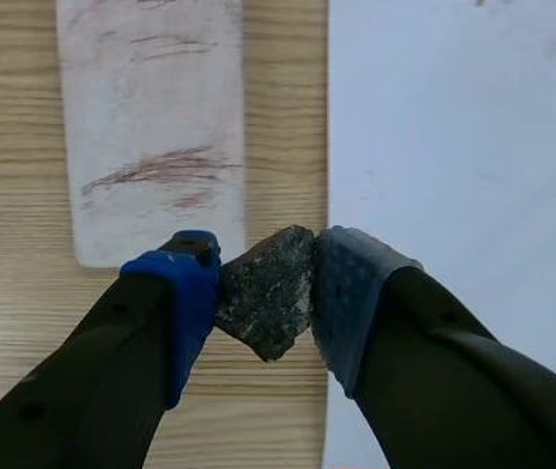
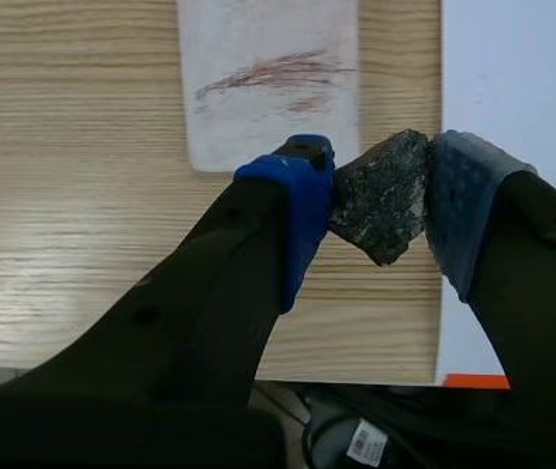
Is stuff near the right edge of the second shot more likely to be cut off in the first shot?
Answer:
no
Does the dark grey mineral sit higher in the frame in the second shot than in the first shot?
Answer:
yes
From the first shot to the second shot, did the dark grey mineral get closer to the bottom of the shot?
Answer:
no
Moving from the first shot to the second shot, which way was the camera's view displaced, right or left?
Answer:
left
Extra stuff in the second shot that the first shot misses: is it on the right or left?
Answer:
left
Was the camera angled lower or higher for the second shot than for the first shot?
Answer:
lower
